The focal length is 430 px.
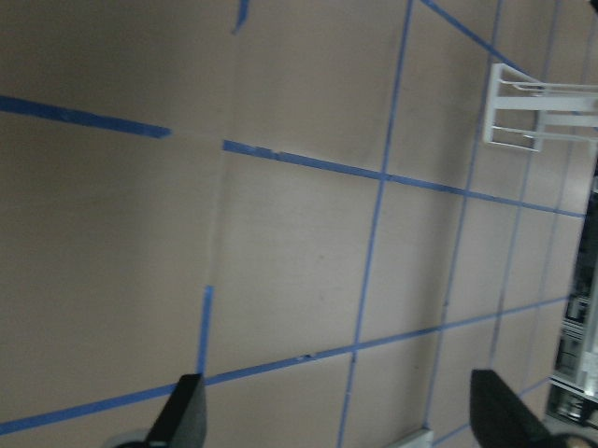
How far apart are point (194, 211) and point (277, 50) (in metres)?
0.169

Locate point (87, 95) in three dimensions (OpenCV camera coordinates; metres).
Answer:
(-0.167, -0.099, 0.334)

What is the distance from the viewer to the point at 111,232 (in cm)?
35.8

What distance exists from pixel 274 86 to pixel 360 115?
10.5 cm

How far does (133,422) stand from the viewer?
39.1 cm

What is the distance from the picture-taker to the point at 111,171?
351mm

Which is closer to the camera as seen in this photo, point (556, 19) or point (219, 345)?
point (219, 345)

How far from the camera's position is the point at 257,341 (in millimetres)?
443

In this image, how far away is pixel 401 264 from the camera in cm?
53.0

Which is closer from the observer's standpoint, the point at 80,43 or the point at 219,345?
the point at 80,43

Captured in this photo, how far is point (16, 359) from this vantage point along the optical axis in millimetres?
337

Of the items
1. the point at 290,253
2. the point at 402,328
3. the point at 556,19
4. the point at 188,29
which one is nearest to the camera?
the point at 188,29

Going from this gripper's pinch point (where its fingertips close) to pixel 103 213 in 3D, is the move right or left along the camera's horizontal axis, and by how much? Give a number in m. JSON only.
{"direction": "left", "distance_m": 0.175}

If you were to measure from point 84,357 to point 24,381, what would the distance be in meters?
0.045

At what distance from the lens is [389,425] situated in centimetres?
56.4

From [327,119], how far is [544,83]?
1.240 feet

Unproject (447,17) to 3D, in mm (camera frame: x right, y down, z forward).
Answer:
(169, -242, 506)

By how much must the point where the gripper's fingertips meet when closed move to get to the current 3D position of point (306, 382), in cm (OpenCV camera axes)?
(-0.9, 11.9, 32.2)

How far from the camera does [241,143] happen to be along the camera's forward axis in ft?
1.320

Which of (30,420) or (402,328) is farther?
(402,328)

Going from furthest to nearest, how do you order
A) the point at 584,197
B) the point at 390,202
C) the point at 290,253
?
the point at 584,197 > the point at 390,202 > the point at 290,253

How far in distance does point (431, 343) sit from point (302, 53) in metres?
0.404

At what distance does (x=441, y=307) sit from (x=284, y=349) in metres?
0.240

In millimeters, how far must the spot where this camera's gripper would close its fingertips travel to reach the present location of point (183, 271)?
262

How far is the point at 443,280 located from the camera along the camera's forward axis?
0.575 metres

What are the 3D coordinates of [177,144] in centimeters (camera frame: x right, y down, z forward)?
(-10.8, -6.8, 37.3)

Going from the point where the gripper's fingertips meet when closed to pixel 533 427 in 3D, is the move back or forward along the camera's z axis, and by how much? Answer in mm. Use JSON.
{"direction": "back", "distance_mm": 50}
